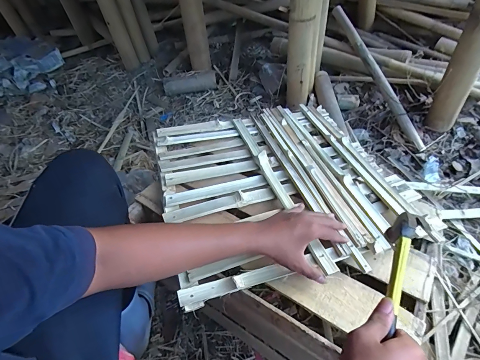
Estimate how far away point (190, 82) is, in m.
1.43
